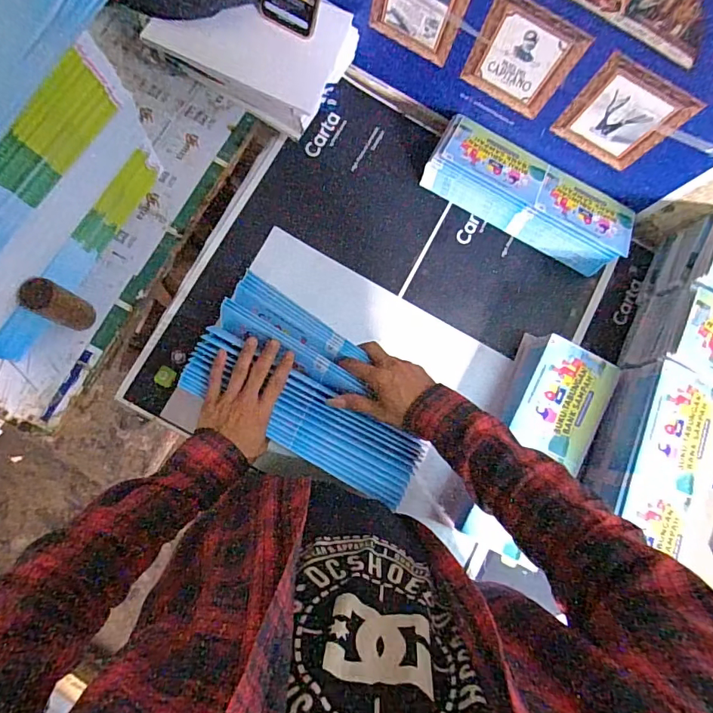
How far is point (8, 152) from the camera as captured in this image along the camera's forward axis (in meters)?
0.412

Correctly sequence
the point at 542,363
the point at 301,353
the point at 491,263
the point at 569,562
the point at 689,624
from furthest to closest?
1. the point at 491,263
2. the point at 542,363
3. the point at 301,353
4. the point at 569,562
5. the point at 689,624

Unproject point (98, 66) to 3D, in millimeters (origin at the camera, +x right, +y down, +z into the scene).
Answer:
(-253, -285, 455)

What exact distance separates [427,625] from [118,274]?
58.0 centimetres

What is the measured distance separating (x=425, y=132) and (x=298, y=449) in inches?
21.47

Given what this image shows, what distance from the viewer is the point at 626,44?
0.520 m

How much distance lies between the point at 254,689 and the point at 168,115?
0.722m

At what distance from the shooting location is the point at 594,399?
0.658 m

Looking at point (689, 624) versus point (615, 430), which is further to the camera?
point (615, 430)

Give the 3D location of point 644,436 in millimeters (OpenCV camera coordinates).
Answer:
(366, 102, 587)

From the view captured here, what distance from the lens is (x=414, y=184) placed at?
0.755 m

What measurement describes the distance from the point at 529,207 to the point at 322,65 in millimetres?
354

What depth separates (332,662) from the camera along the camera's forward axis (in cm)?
25.8

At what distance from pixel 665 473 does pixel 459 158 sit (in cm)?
50.8

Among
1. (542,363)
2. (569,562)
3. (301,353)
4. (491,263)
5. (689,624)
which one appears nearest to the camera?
(689,624)

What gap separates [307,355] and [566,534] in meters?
0.342

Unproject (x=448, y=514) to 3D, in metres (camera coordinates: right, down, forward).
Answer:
(0.134, 0.231, 0.676)

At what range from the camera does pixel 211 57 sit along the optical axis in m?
0.632

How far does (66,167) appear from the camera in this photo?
1.591 ft

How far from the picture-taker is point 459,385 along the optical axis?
703 mm

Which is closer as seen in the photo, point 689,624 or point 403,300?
point 689,624

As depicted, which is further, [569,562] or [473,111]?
[473,111]

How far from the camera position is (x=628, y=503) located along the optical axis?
57.7 centimetres
